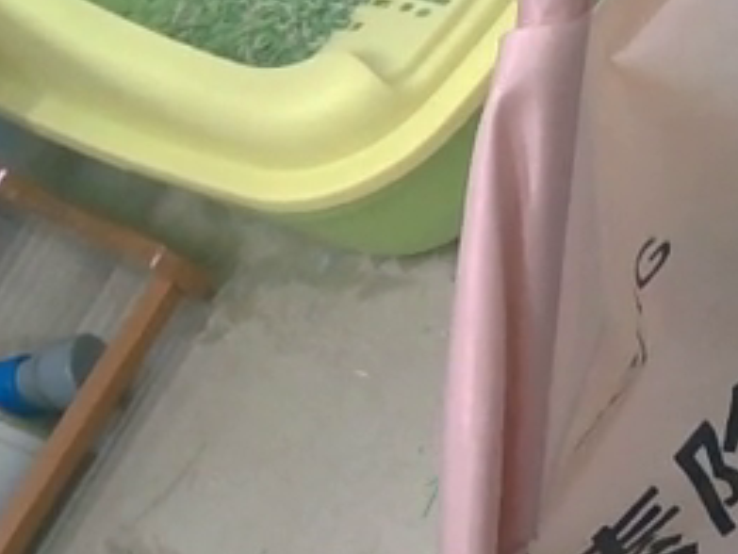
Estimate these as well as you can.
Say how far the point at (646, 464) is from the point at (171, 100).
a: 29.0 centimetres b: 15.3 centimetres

a

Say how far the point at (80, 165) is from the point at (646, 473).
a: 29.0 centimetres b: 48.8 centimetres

b

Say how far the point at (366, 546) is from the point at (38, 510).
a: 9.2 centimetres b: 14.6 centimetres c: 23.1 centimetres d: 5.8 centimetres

b

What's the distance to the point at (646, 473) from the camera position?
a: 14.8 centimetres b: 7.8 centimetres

a

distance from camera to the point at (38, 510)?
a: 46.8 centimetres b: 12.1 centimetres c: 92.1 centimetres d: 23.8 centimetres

a

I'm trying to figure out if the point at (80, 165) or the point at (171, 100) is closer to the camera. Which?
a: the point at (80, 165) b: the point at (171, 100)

b

